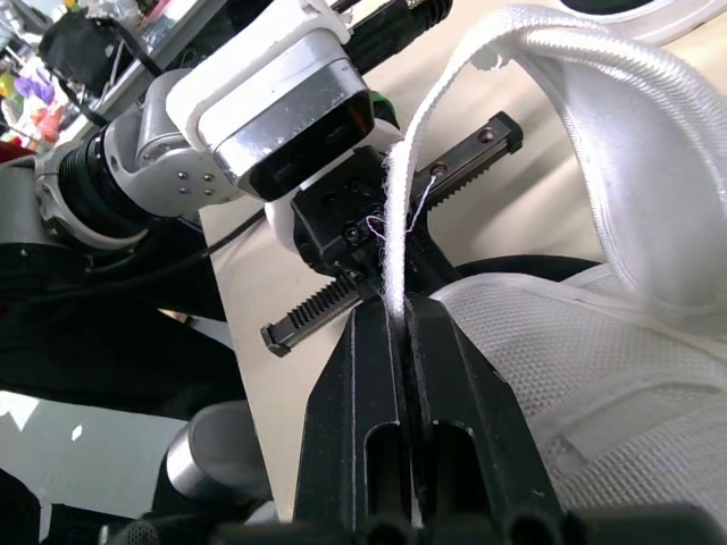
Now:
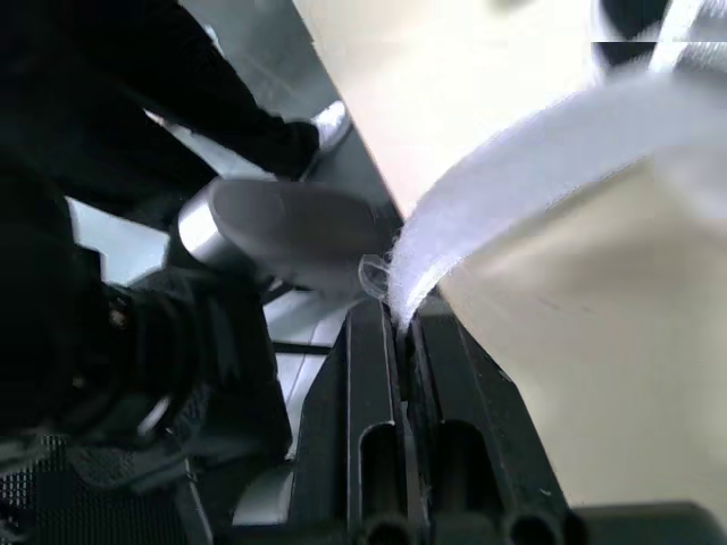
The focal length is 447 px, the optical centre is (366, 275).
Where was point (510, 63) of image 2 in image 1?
hidden
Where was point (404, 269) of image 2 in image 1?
moved
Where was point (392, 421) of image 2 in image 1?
on the gripper
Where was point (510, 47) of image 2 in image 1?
hidden
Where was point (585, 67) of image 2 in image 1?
hidden
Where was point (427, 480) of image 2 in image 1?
on the gripper
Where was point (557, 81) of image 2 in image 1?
hidden
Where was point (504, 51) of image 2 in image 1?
hidden
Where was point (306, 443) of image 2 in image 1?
on the gripper
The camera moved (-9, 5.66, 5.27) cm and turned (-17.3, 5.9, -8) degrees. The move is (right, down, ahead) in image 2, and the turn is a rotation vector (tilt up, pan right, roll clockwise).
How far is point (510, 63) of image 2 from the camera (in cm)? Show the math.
Same point in image 1: hidden, so can't triangulate
Depth ≈ 16.1 cm
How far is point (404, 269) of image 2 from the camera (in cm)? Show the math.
Same point in image 1: it moved, so can't triangulate
Depth ≈ 8.1 cm
